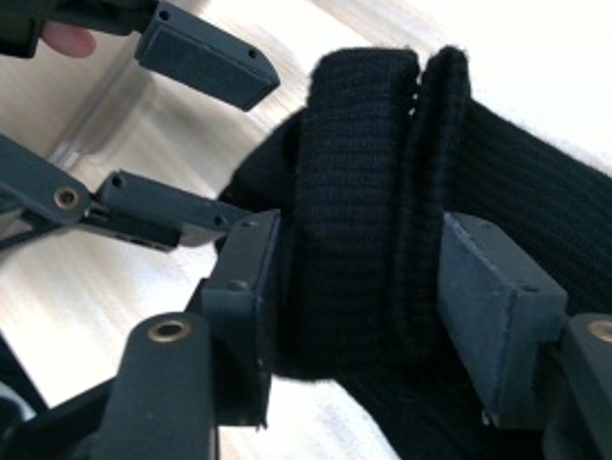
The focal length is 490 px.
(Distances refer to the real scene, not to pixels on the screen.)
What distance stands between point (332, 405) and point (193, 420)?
112 mm

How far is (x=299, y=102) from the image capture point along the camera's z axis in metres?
0.173

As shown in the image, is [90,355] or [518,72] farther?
[90,355]

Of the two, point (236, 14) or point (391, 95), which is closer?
point (391, 95)

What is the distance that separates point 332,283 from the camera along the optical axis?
92 millimetres

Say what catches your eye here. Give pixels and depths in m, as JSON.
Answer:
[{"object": "folded ribbed cuff", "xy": [373, 178], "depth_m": 0.093}]

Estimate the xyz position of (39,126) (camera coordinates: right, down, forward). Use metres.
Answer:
(-0.116, -0.045, 0.214)

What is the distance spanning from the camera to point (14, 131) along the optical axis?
219 mm

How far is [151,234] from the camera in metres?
0.127

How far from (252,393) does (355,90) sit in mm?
60

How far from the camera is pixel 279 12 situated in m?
0.180

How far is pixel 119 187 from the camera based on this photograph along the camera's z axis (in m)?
0.119

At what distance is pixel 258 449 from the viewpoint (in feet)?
0.537

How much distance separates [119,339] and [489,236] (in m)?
0.151

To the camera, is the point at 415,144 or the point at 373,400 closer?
the point at 415,144

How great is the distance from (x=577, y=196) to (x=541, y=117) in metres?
0.052

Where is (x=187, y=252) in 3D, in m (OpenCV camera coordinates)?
(-0.044, 0.008, 0.181)

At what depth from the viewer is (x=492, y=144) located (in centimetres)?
10.8
